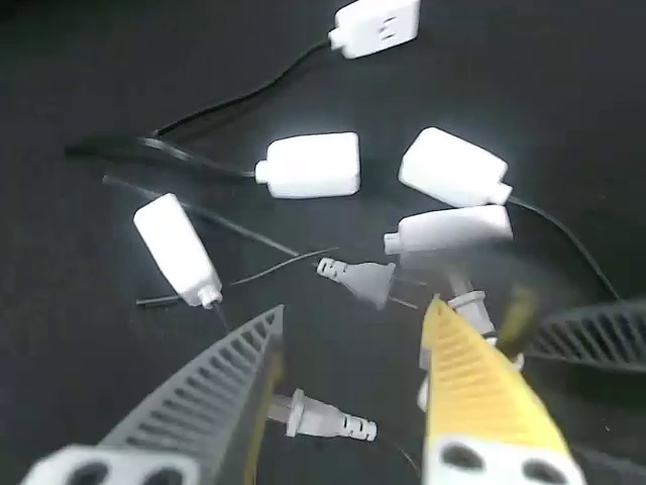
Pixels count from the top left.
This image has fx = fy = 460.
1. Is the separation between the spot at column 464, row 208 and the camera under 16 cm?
Nope
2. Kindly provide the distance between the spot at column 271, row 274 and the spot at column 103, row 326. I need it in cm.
8.6 cm or so.
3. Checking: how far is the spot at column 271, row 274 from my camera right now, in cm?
That's 23.7 cm.
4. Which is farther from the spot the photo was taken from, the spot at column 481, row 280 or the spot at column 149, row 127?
The spot at column 149, row 127 is further away.
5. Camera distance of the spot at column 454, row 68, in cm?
Its depth is about 29.8 cm.
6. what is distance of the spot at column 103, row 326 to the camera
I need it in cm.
It's roughly 22.7 cm from the lens.
